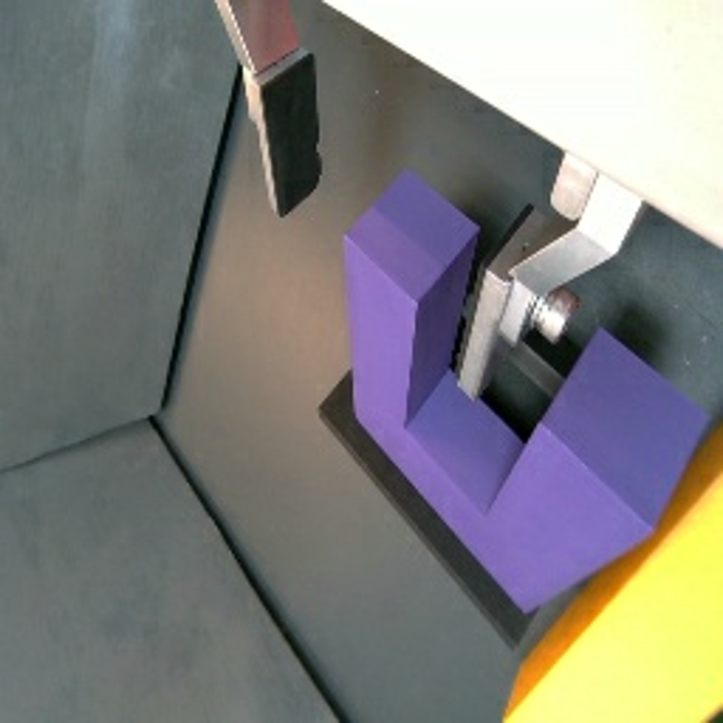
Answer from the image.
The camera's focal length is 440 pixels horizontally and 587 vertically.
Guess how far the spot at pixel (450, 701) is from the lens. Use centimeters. 25 centimeters.
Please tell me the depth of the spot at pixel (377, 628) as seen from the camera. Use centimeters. 27 centimeters.
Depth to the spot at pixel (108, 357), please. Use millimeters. 339 millimeters.
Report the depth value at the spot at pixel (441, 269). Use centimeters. 13 centimeters.
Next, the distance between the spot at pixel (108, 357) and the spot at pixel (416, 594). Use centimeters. 26 centimeters.
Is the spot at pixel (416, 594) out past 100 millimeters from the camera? Yes.
